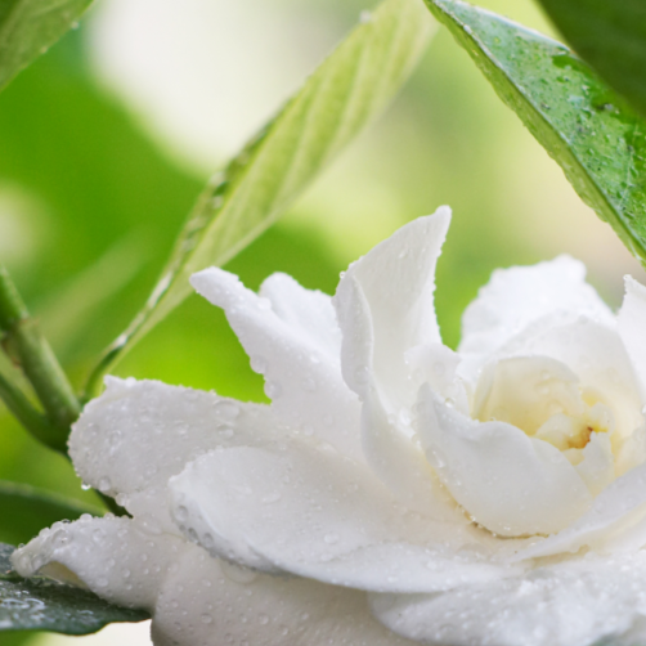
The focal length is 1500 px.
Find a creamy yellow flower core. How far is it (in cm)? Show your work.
Position in the image: (543, 403)
Edge pixels: (481, 377), (615, 433)
Apparent size = sqrt((615 - 481)^2 + (433 - 377)^2) = 145 px
Actual size ≈ 1.8 cm
Distance from the camera = focal length * actual size / apparent size = 1500 * 1.8 / 145 = 18.6 cm
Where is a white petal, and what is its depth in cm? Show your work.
Position in the image: (323, 523)
Edge pixels: (171, 484), (506, 569)
Apparent size = sqrt((506 - 171)^2 + (569 - 484)^2) = 346 px
Actual size ≈ 3.7 cm
Distance from the camera = focal length * actual size / apparent size = 1500 * 3.7 / 346 = 16.0 cm
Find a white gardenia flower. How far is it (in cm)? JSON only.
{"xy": [439, 511], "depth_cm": 17.2}
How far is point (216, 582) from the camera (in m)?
0.17
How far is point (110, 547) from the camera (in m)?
0.17
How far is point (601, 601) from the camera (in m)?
0.15
